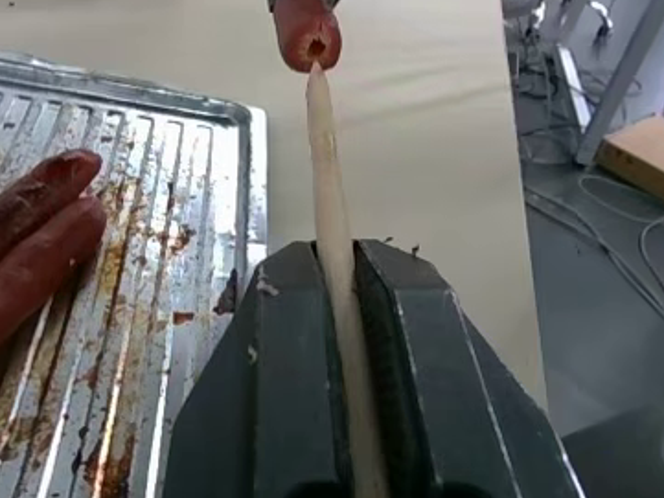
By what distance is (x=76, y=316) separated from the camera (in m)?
0.210

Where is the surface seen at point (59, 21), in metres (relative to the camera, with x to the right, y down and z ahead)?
(-0.145, -0.121, 0.367)

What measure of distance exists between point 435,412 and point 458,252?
0.722 ft

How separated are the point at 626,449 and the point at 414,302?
391mm

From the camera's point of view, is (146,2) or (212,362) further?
(146,2)

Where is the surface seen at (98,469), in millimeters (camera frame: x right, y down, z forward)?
(-58, 54, 175)

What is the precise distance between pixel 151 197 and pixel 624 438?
30.8 cm

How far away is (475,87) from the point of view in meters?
0.401

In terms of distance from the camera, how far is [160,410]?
0.625 feet

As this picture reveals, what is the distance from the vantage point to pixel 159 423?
0.188 m

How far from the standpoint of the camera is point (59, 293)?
0.217 meters

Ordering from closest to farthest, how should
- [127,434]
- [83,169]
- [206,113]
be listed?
[127,434]
[83,169]
[206,113]

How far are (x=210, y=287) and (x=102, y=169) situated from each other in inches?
2.94

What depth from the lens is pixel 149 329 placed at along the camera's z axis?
0.212 metres

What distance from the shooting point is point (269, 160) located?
29.7cm

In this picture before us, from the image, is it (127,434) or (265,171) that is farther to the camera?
(265,171)

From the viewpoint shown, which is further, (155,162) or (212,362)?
(155,162)

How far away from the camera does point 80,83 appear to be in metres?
0.302

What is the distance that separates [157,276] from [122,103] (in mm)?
108

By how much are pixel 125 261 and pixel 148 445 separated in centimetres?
7.1

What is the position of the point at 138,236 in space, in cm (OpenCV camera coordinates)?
(-6.7, -0.5, 24.4)

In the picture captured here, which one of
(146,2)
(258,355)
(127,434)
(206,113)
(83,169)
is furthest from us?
(146,2)

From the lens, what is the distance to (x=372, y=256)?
8.7 cm
